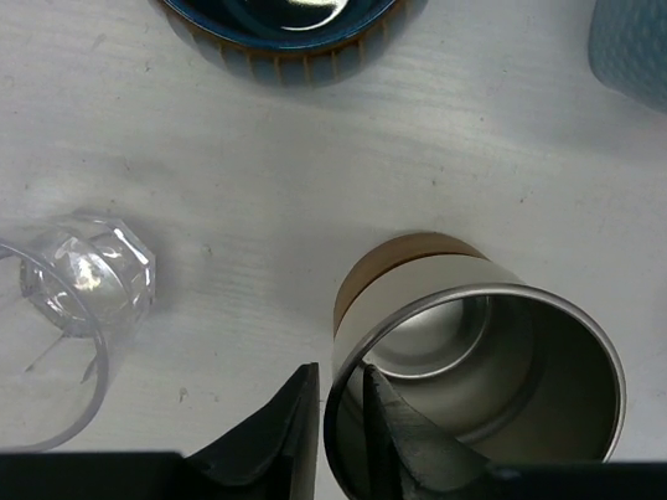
[request] Is the gripper's horizontal pixel coordinate larger or smaller than the light blue mug near <657, 50>'s, when x is measured from the right edge of the camera image?
[reply] larger
[request] To bring the light blue mug near <657, 50> within the gripper's grasp, should the gripper travel toward the camera image's left side?
[reply] no
